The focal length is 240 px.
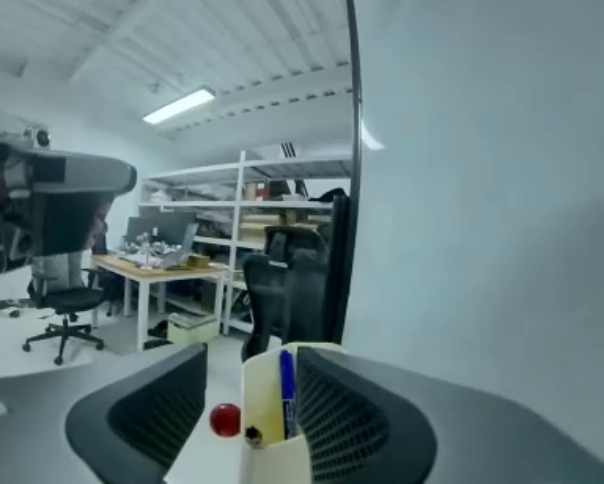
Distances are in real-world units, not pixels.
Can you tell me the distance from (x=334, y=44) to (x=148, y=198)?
313.7 centimetres

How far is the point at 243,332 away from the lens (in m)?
2.455

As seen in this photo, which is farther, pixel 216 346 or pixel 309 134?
pixel 309 134

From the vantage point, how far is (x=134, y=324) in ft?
6.607

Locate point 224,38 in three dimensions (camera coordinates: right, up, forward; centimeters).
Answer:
(-61.6, 186.3, 166.8)

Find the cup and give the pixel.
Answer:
[274,462]

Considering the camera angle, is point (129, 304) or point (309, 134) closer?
point (129, 304)

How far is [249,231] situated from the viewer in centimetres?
227.5

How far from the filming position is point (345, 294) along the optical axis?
27.7 centimetres

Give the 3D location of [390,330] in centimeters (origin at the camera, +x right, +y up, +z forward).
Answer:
(7.7, -7.5, 19.9)

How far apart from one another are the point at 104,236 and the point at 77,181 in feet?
8.894

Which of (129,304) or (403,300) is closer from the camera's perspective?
(403,300)

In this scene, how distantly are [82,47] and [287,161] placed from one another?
98.42 inches

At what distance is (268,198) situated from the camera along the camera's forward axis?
2324 millimetres

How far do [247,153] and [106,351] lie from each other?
3290 mm

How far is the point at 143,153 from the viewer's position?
9.520 ft

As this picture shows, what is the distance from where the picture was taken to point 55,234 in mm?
148

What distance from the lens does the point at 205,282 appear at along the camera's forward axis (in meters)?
2.464
